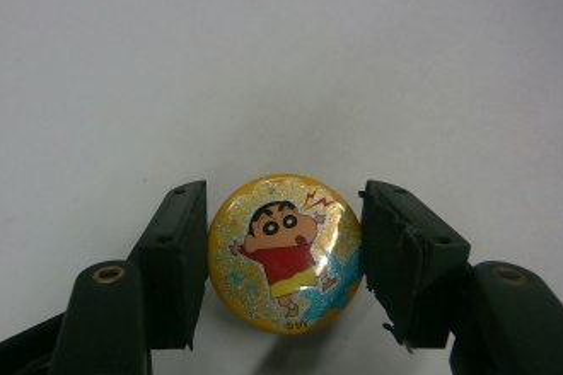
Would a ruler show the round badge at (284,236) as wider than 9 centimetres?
no

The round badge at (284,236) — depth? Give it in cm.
9.0

